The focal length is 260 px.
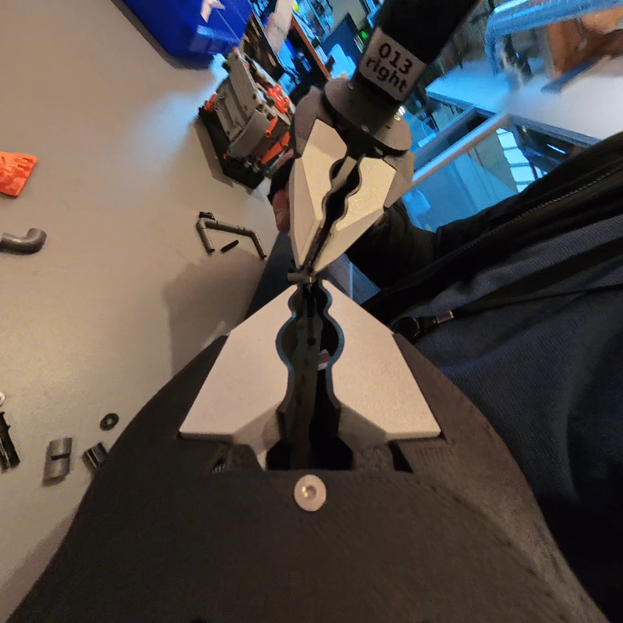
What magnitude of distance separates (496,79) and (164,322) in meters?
5.903

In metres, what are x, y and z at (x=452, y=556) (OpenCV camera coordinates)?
(0.022, 0.039, 0.042)

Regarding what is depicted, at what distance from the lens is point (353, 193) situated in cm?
15.5

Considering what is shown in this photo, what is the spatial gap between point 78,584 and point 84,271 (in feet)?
0.609

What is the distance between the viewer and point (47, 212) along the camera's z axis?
16.9 cm

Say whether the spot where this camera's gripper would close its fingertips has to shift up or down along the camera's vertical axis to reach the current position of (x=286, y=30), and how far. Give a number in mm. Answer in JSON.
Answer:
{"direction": "up", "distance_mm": 1857}

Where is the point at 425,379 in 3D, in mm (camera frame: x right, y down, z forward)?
(34, 20, 78)

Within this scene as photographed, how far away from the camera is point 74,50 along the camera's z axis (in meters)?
0.246

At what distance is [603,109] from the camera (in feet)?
7.365

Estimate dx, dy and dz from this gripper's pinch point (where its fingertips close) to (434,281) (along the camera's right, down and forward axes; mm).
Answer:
(149, -21, 164)

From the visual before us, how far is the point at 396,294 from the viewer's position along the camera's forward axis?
339 mm

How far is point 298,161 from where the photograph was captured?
0.149 metres

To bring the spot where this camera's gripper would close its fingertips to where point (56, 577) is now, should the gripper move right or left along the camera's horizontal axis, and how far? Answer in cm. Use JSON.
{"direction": "left", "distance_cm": 4.2}

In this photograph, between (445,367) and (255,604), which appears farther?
(445,367)

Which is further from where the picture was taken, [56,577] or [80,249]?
[80,249]

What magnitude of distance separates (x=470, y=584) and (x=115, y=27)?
52.9 cm

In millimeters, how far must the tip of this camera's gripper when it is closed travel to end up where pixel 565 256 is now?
246

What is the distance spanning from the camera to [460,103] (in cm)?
435.0

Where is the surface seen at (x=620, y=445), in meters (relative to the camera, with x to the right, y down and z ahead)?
(0.188, 0.082, 0.159)

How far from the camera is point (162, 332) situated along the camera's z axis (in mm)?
192

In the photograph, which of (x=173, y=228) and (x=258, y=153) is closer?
(x=173, y=228)

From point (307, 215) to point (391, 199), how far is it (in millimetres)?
61

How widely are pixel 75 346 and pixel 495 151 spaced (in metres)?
4.842

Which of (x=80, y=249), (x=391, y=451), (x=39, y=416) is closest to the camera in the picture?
(x=391, y=451)

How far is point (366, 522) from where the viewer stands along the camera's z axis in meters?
0.045

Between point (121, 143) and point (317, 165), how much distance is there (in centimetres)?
21.1

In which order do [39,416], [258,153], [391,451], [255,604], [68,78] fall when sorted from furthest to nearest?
1. [258,153]
2. [68,78]
3. [39,416]
4. [391,451]
5. [255,604]
